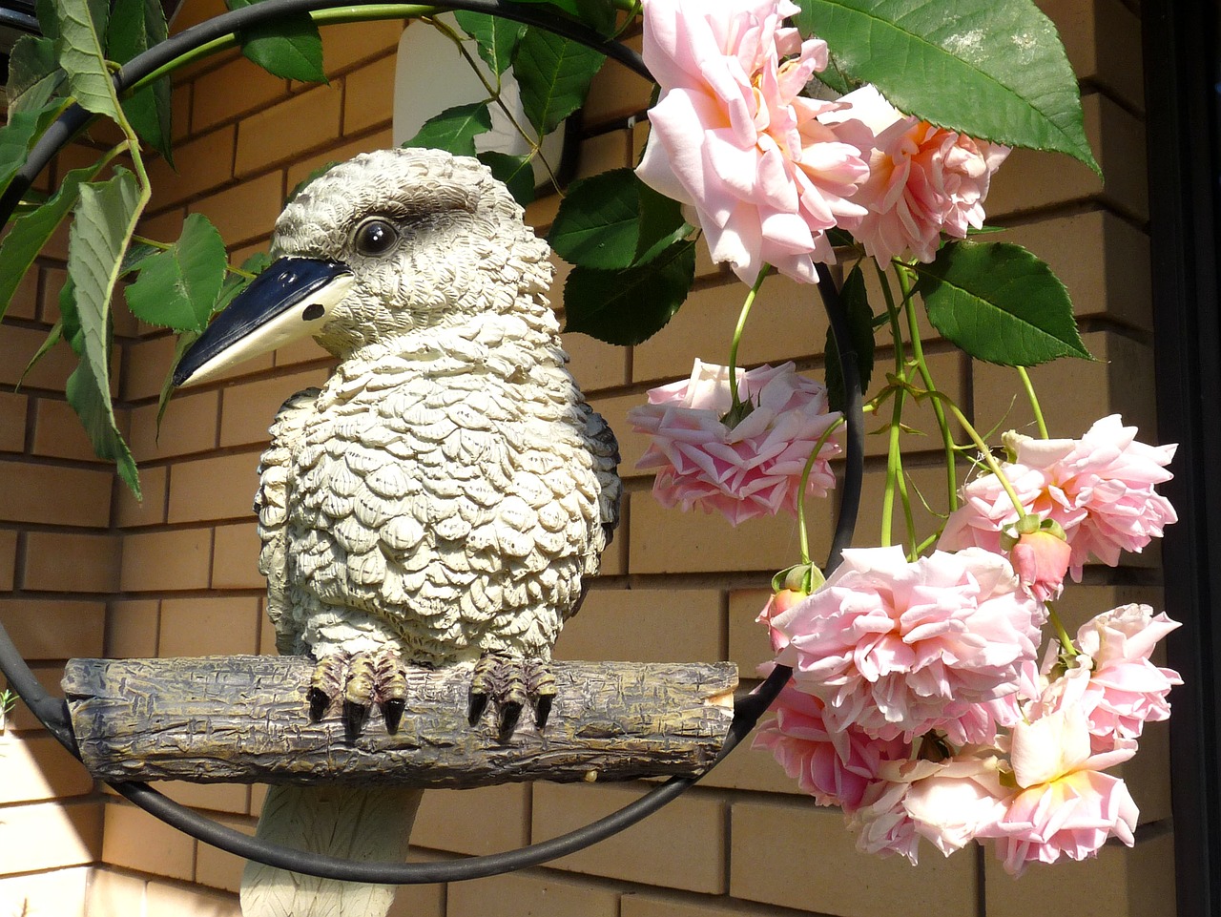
The pale pink rose bloom at (914, 641) is at a depth of 0.465 m.
The real width of the cluster of pink roses at (972, 677) is roughly 0.128 m.
Lengthwise, the green rose leaf at (94, 310) comes in at around 0.094 m.
Width-wise, the pale pink rose bloom at (914, 641) comes in at 0.079 m.
The wooden post under branch at (425, 739) is at a depth of 0.485 m.
Along the camera's viewing axis, the cluster of pink roses at (972, 677) is 0.468 m out.
